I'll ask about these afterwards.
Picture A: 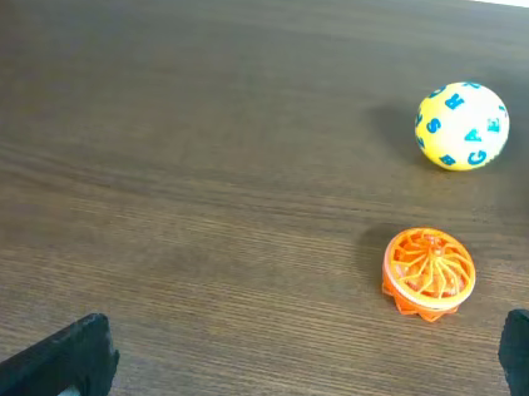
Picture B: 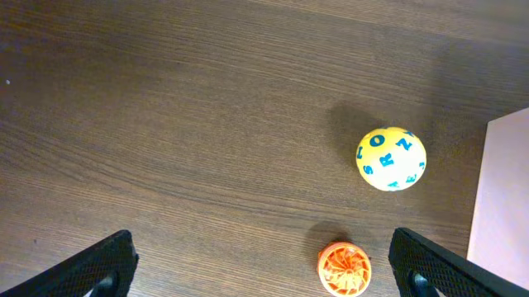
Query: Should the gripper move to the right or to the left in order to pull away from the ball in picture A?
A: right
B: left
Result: B
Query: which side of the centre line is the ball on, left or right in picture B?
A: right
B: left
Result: A
